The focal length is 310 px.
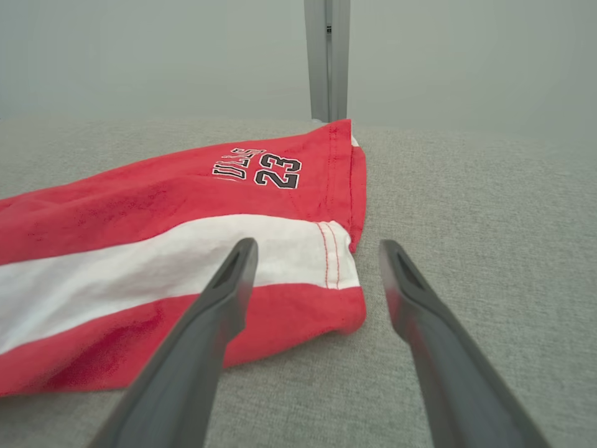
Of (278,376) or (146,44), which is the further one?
(146,44)

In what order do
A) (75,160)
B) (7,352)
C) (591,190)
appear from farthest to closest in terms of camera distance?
1. (75,160)
2. (591,190)
3. (7,352)

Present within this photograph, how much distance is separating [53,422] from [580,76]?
0.738 meters

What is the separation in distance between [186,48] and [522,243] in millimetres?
671

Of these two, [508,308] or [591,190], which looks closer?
[508,308]

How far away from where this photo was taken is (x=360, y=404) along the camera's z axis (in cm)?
12.7

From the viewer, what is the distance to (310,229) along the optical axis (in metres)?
0.157

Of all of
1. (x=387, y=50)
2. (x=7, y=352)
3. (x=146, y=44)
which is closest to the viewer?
(x=7, y=352)

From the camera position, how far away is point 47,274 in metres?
0.137

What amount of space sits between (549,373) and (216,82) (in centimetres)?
69.3

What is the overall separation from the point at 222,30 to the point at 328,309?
0.615 metres

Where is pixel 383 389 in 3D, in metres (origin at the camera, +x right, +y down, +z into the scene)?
(0.036, 0.070, 0.130)

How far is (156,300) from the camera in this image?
0.482ft

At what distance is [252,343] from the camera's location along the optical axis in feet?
0.440

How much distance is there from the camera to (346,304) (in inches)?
5.54

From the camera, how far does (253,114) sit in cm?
67.0

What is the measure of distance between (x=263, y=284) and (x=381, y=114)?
1.824 feet

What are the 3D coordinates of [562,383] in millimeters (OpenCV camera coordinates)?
(113, 68, 125)

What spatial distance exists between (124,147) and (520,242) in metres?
0.353

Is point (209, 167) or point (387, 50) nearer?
point (209, 167)

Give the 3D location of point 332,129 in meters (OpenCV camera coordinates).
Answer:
(0.029, -0.081, 0.262)

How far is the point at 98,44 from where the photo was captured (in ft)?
2.154

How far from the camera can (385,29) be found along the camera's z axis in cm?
50.9
